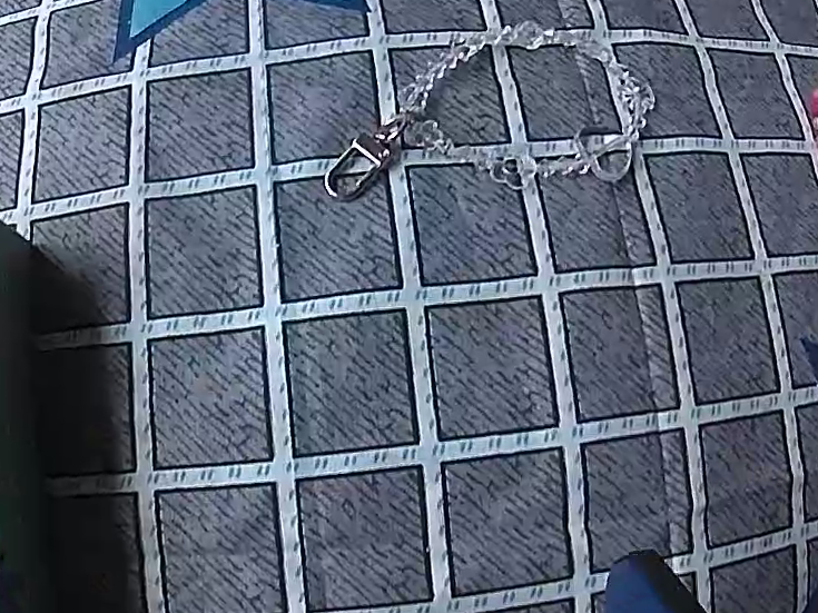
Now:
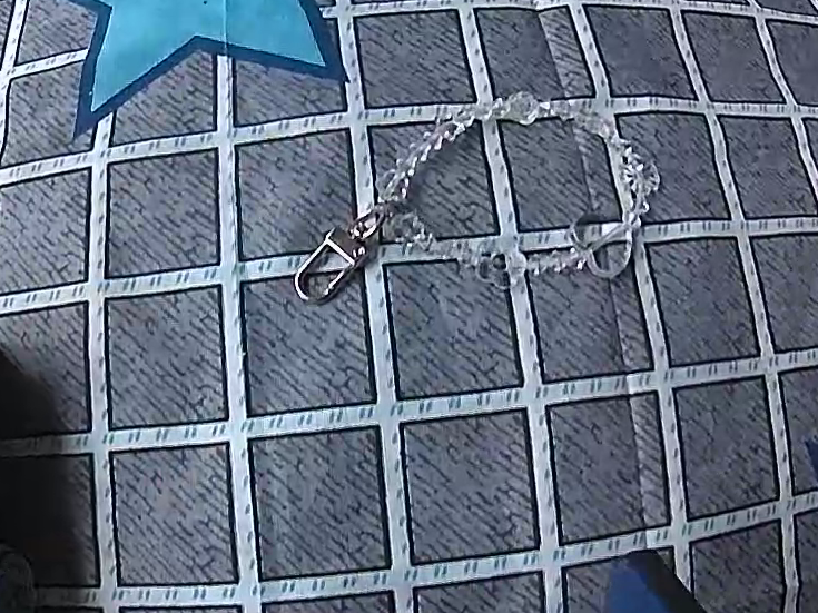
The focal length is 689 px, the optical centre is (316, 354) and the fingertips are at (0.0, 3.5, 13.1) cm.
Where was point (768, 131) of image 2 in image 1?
[753, 64]
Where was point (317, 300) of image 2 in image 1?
[345, 198]
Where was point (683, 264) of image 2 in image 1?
[679, 173]
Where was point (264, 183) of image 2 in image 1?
[294, 96]
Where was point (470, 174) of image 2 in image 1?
[482, 90]
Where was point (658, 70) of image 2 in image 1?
[651, 8]
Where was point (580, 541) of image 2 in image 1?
[596, 419]
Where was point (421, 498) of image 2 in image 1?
[446, 377]
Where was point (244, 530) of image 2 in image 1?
[278, 408]
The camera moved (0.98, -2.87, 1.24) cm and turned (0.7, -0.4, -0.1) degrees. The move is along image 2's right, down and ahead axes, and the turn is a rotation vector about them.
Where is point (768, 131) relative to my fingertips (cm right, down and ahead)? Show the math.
Same point in image 1: (753, 64)
Lens distortion: too large to triangulate
Depth by eye ≈ 18.9 cm
Right of the camera ≈ 15.4 cm
Down from the camera ≈ -7.6 cm
From the fingertips = (right, down, depth) − fingertips = (15.4, -7.6, 18.9) − (0.0, 3.5, 13.1) = (15.4, -11.1, 5.8) cm
Between the fingers? no
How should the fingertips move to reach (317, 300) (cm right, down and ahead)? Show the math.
Same point in image 1: (345, 198)
Lens distortion: small
Without the rotation = (345, 198) rotated by (-0.7, 0.4, 0.1) degrees = (350, 207)
Shift in y = 207 − 300 = -93 px
Pixels from centre = 207 − 354 = -147 px
Depth = (focal length × move down − pixels from centre × move ahead) ÷ shift = (689 × (-2.87) − (-147) × 1.24) ÷ (-93) = (-1977.43 − (-182.28)) ÷ (-93) = -1795.15 ÷ (-93) = 19.3 cm
Right of the camera = (x − centre x) × depth ÷ focal length = (317 − 316) × 19.3 ÷ 689 = 0.0 cm
Down from the camera = (y − centre y) × depth ÷ focal length = (300 − 354) × 19.3 ÷ 689 = -1.5 cm
From the fingertips = (right, down, depth) − fingertips = (0.0, -1.5, 19.3) − (0.0, 3.5, 13.1) = (0.0, -5.0, 6.2) cm
Between the fingers? no
